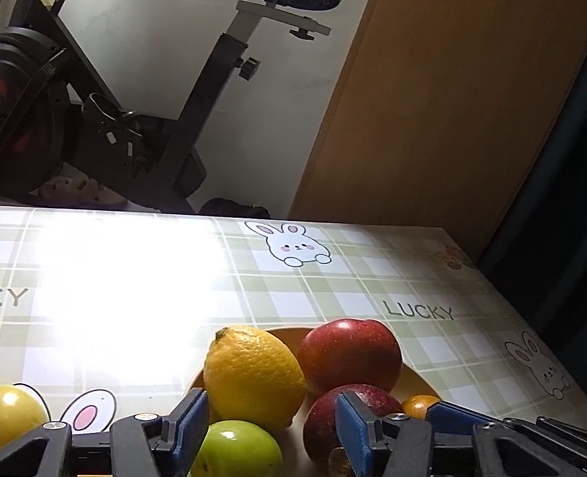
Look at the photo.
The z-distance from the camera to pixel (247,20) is 80 cm.
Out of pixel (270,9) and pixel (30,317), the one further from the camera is pixel (270,9).
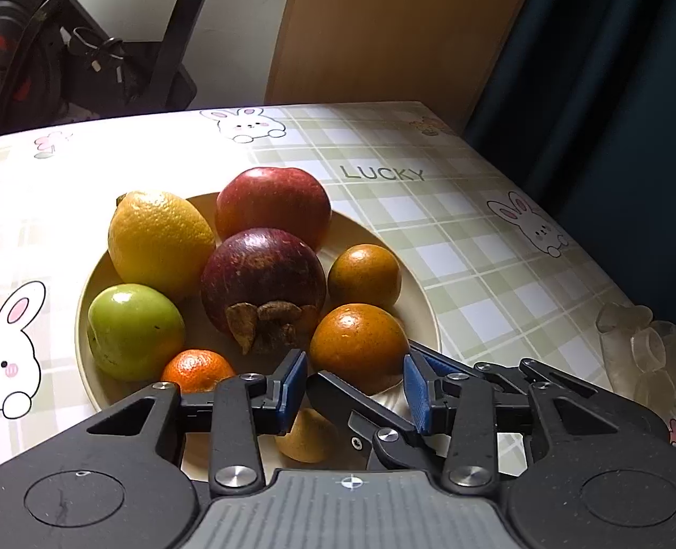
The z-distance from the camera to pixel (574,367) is 26 cm.
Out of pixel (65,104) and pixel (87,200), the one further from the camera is pixel (65,104).
